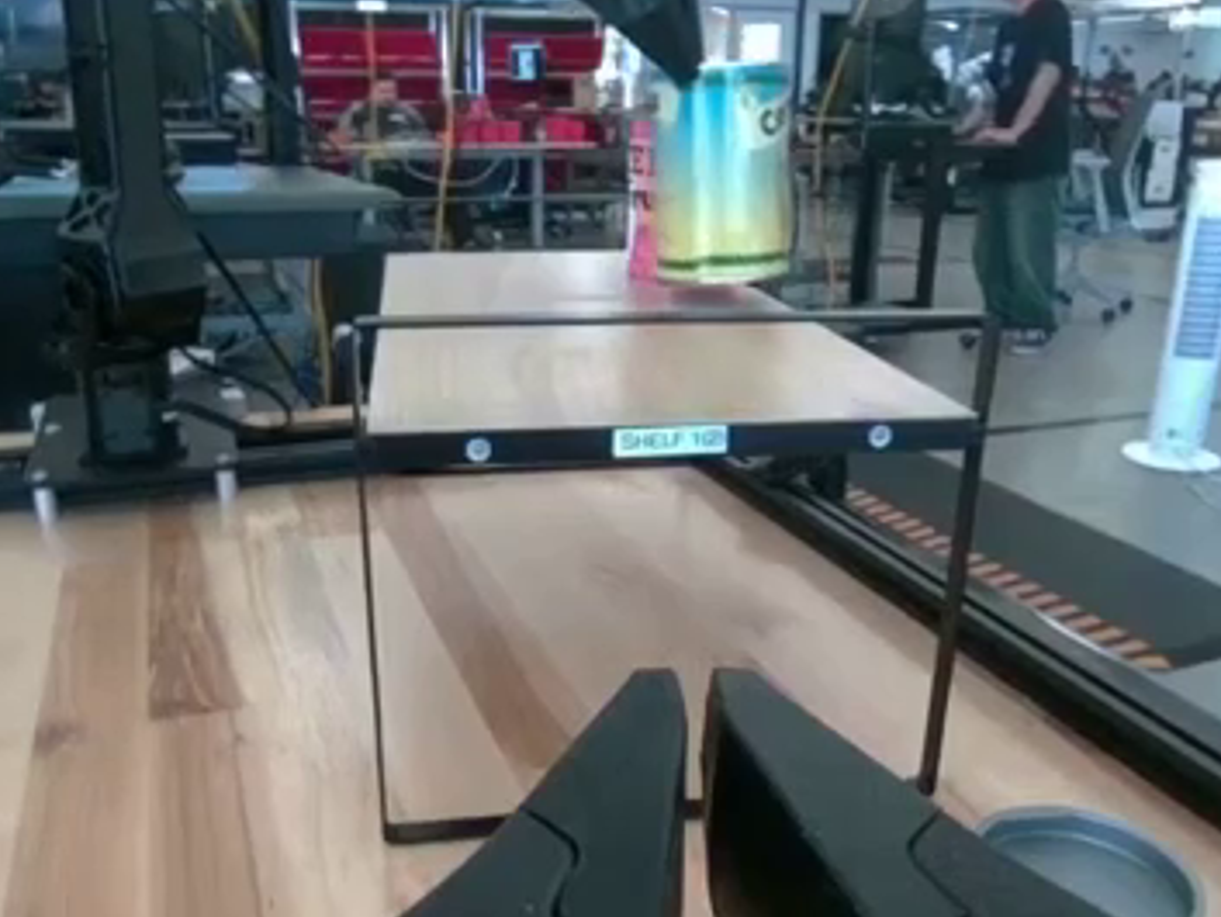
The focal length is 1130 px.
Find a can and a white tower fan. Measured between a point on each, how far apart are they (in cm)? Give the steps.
Can: at (724, 112), depth ≈ 51.3 cm
White tower fan: at (1170, 451), depth ≈ 322.3 cm
Offset across the image ≈ 159.7 cm
Depth offset = 322.3 - 51.3 = 271.0 cm
Total distance = sqrt(offset across the image^2 + depth offset^2) = sqrt(159.7^2 + 271.0^2) = 314.6 cm
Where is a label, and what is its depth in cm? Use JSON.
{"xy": [638, 441], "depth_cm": 35.0}
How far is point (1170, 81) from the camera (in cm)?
441.8
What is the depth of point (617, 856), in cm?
6.7
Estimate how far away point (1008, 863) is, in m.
0.068
